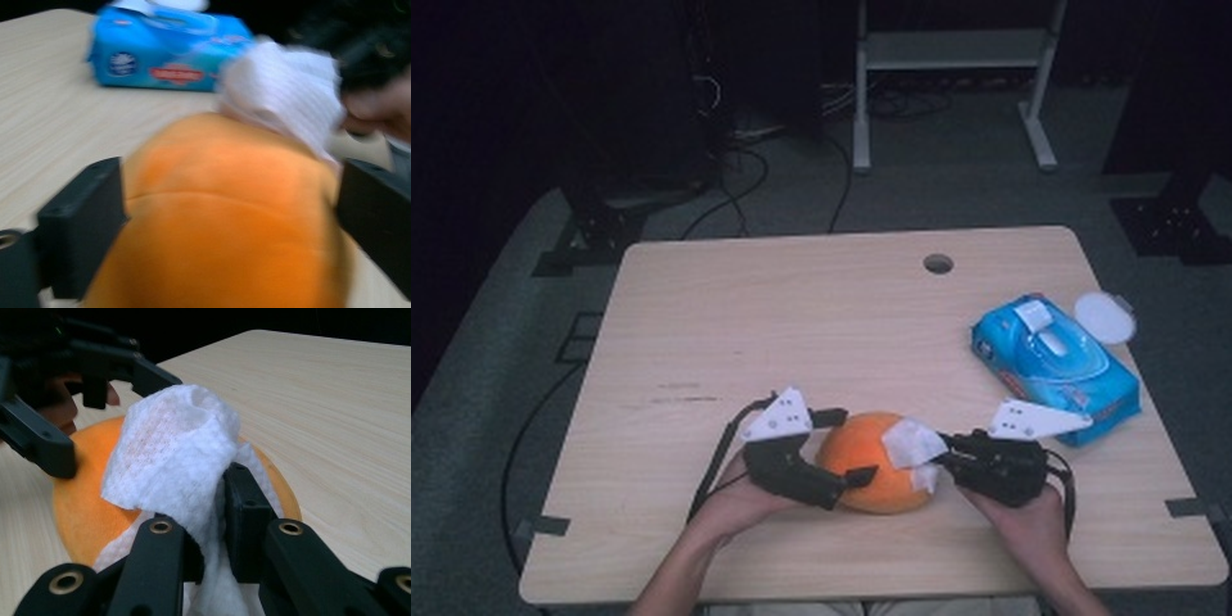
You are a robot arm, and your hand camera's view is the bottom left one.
Range to the wipe seen at (172, 443) (millimetres)?

86

Could you work out the distance between the point at (61, 489) and the wipe seen at (172, 443) (millimetres)?

67

depth from camera for the point at (225, 603)
In millimetres, please.

76

please estimate depth for the point at (61, 489)
In millimetres, please.

120

Does the point at (286, 570) lie farther from the camera than the point at (332, 526)?

No

Please report the distance between the lens and the point at (189, 523). In millimetres, please.

78

Report the depth value at the point at (280, 553). In millimetres, please.

62

depth of the point at (361, 436)
In millimetres, please.

281

